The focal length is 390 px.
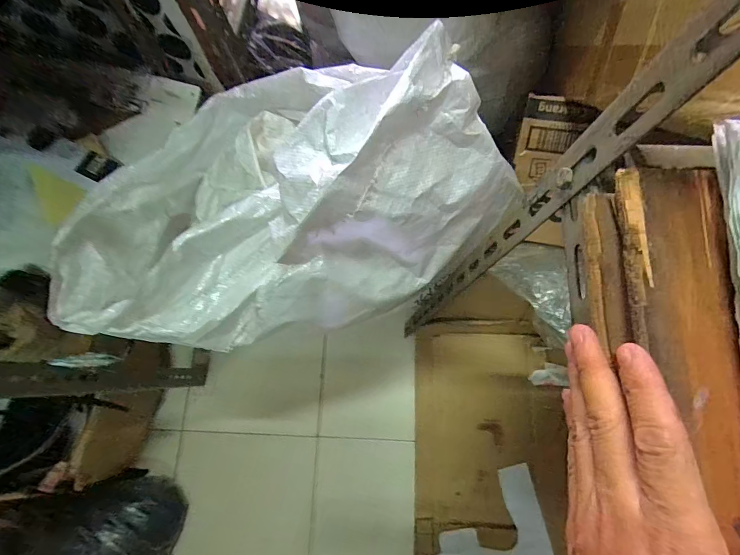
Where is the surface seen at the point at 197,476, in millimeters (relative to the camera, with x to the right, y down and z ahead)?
(-379, 437, 846)

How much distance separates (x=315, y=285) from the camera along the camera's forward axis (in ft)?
1.39

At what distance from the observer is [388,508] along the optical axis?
82.1 centimetres

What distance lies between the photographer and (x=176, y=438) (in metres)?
0.86

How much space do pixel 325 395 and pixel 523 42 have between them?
78.6cm

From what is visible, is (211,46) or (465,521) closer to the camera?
(211,46)

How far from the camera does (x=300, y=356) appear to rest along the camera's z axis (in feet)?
2.98

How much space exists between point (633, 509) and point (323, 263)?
0.32m

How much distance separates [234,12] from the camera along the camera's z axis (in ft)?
2.12

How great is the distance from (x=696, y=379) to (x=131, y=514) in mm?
930

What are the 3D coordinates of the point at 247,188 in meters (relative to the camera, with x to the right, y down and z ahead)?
(-0.145, -0.105, 0.456)

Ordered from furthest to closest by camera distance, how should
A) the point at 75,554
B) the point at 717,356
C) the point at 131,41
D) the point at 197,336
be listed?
the point at 75,554 → the point at 131,41 → the point at 197,336 → the point at 717,356

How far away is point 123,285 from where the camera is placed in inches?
17.54

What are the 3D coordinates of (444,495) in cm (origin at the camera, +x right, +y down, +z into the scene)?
(15.5, 45.6, 80.8)

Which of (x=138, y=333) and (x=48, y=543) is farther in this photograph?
(x=48, y=543)

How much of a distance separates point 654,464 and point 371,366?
0.77m

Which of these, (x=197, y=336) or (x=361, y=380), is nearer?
(x=197, y=336)

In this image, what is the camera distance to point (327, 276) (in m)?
0.42

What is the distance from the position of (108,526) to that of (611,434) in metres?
0.89

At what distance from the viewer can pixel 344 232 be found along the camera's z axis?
1.289 feet

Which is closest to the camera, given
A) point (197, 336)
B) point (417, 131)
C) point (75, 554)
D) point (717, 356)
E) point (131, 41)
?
point (717, 356)

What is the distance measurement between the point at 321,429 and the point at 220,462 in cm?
23.7

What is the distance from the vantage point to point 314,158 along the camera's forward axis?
33.9cm
